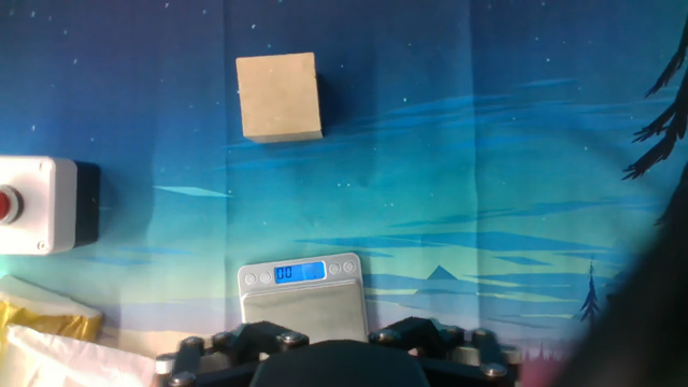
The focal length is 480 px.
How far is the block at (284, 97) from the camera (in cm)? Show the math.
Real size ≈ 5.8 cm
Opposite edges: (241, 102), (317, 94)
Size in the image = √((317 − 241)² + (102 − 94)²) = 76 px
Distance from the camera = focal length × real size / size in the image = 480 × 5.8 / 76 = 36.6 cm
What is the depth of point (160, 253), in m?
0.430
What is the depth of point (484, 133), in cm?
42.7
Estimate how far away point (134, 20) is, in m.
0.425
